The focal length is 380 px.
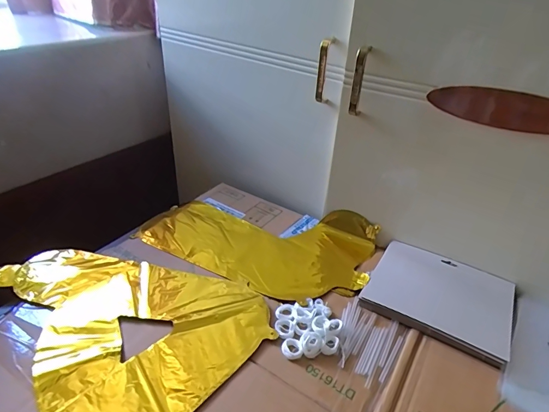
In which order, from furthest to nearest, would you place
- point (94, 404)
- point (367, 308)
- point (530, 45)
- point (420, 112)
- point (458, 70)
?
point (458, 70) → point (530, 45) → point (420, 112) → point (367, 308) → point (94, 404)

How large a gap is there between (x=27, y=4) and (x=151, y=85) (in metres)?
0.657

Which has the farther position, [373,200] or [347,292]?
[373,200]

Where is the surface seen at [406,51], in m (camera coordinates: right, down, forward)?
(0.423, -0.492, 1.202)

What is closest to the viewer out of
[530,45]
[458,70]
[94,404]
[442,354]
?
[94,404]

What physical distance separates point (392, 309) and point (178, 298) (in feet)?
1.029

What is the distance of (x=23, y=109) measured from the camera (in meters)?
0.826

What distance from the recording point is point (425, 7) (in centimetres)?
111.0

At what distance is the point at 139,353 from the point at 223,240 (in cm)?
25.1

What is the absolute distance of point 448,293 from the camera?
578 millimetres

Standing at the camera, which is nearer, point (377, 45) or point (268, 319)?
point (268, 319)

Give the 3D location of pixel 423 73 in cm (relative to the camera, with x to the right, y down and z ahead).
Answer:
(48.5, -43.1, 122.7)

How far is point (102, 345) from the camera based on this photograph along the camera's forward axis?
474 millimetres

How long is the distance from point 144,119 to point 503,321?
106.9cm

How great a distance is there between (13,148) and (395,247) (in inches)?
34.96

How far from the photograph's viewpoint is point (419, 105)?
2.064 feet

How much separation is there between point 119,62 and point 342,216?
0.692 meters

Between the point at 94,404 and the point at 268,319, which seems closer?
the point at 94,404

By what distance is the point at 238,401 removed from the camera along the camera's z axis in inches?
16.79

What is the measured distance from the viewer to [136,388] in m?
0.428

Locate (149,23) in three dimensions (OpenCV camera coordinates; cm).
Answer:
(-36.7, -53.7, 110.7)

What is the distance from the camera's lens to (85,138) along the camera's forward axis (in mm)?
1069

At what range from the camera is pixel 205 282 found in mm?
573
